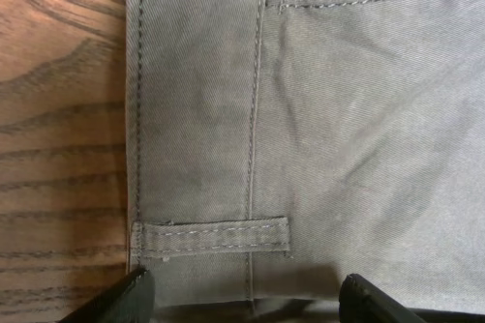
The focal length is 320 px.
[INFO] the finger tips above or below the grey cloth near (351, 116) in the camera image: below
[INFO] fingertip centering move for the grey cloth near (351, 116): 3.6 centimeters right / 4.3 centimeters up
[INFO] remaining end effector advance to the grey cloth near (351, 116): 3.5 centimeters
